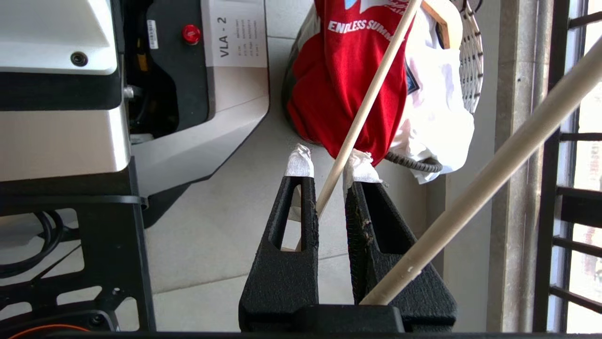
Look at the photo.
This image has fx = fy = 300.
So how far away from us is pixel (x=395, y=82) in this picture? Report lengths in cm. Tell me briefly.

The depth is 43.2cm.

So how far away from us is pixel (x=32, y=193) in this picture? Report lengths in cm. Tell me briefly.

The depth is 23.4cm.

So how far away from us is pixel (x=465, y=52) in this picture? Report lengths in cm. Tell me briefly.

The depth is 58.7cm.

